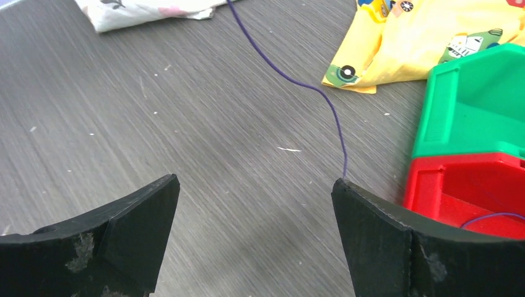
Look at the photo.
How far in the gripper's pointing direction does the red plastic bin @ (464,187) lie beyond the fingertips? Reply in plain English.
48 mm.
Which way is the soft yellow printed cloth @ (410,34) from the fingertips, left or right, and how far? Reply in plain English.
Looks like 199 mm to the right.
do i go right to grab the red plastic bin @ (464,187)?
yes
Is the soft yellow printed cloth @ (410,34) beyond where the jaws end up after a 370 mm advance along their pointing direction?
no
